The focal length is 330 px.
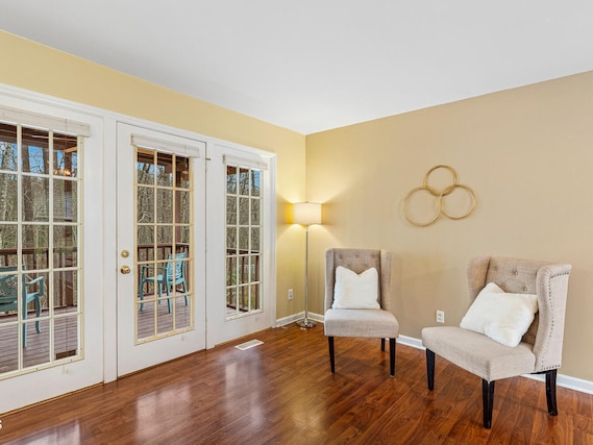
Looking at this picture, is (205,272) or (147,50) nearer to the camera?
(147,50)

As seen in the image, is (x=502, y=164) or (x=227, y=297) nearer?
(x=502, y=164)

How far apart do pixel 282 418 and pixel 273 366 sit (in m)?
0.77

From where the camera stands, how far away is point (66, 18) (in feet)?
6.46

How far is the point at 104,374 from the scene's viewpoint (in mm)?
2560

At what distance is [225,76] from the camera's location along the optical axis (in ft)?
8.88

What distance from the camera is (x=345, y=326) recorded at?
2.75m

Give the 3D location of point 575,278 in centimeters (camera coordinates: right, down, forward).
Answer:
(218, 44, 251)

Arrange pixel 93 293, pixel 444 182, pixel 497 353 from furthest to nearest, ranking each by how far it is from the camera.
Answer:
pixel 444 182
pixel 93 293
pixel 497 353

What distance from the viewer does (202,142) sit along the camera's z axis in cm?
321

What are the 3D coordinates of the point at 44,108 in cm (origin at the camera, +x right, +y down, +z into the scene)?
(-175, -79, 228)

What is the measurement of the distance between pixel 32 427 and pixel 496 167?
3.92 m

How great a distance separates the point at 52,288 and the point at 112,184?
85cm

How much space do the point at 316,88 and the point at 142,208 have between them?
1.85 metres

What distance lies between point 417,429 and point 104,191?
2771mm

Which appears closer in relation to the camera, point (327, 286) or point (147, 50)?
point (147, 50)

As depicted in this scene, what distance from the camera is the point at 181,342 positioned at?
121 inches

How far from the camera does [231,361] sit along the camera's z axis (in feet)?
9.82

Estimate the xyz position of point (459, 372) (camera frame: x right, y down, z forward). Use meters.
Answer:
(1.40, 1.29, 2.78)

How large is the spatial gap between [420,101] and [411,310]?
211cm

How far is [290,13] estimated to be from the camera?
1.89 meters

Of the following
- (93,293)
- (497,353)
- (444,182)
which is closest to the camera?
(497,353)

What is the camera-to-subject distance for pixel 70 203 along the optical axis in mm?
2410
